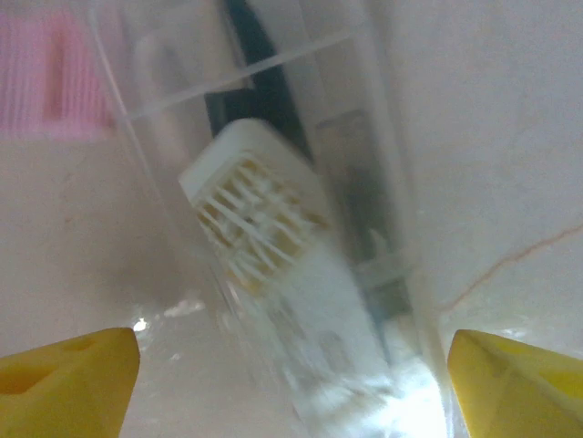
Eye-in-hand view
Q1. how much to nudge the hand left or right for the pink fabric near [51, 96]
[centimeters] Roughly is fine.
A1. 5 centimeters left

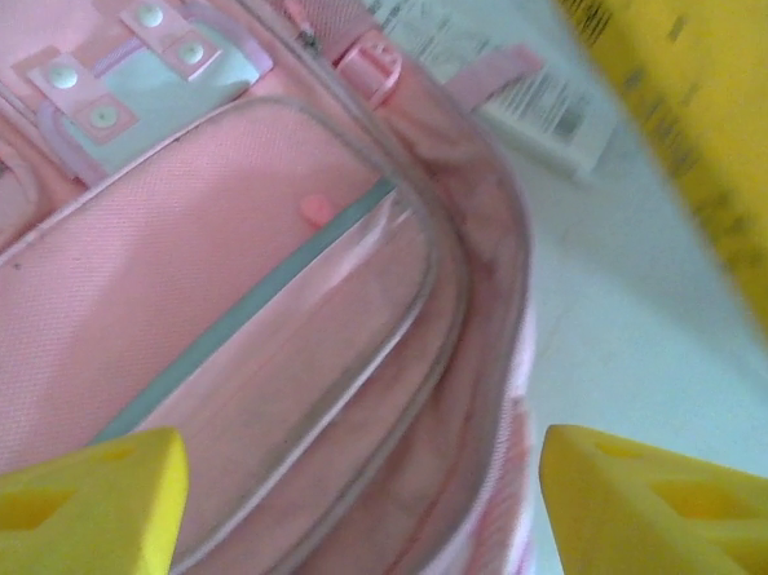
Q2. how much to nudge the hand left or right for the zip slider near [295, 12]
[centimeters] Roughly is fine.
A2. 4 centimeters left

